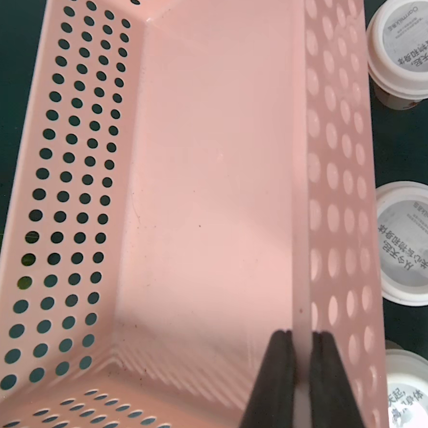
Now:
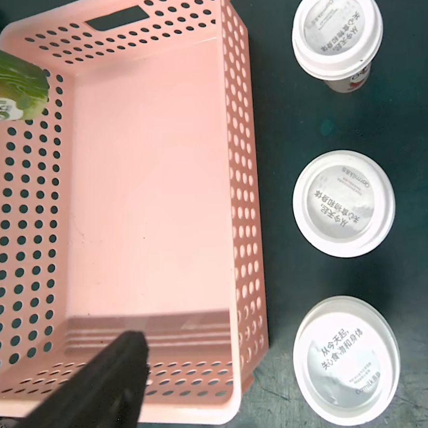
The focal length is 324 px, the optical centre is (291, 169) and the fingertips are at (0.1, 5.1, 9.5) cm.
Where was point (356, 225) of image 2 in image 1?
[425, 271]
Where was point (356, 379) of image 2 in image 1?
out of view
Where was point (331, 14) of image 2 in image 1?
[413, 22]
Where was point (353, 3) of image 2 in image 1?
out of view
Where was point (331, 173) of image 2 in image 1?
[401, 207]
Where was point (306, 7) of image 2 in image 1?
[390, 8]
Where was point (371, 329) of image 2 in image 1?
out of view
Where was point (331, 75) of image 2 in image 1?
[400, 91]
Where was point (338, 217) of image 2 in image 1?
[402, 258]
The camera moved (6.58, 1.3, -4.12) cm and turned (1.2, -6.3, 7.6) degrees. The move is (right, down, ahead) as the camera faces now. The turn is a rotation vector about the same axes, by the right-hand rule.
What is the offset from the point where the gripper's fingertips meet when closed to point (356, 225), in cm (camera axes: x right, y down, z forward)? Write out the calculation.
Match in image 1: (425, 271)
Lens distortion: small
With the camera's turn undone = (425, 271) rotated by (-1.2, 6.3, -7.6) degrees = (484, 262)
Disparity in x = 484 - 356 = 128 px
Pixels from centre = 484 - 291 = 193 px
Depth = (focal length * move right - pixels from centre * move ahead) / disparity = (324 * 6.58 - 193 * (-4.12)) / 128 = (2131.92 - (-795.16)) / 128 = 2927.08 / 128 = 22.9 cm
Right of the camera ≈ 4.6 cm
Down from the camera ≈ 3.7 cm
From the fingertips = (right, down, depth) - fingertips = (4.6, 3.7, 22.9) - (0.1, 5.1, 9.5) = (4.5, -1.4, 13.4) cm
Between the fingers? no
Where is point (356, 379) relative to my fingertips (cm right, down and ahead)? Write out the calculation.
Match in image 1: out of view, so can't triangulate
Depth ≈ 21.3 cm
Right of the camera ≈ 4.2 cm
Down from the camera ≈ 12.9 cm
From the fingertips = (right, down, depth) - fingertips = (4.2, 12.9, 21.3) - (0.1, 5.1, 9.5) = (4.1, 7.8, 11.8) cm
Between the fingers? no
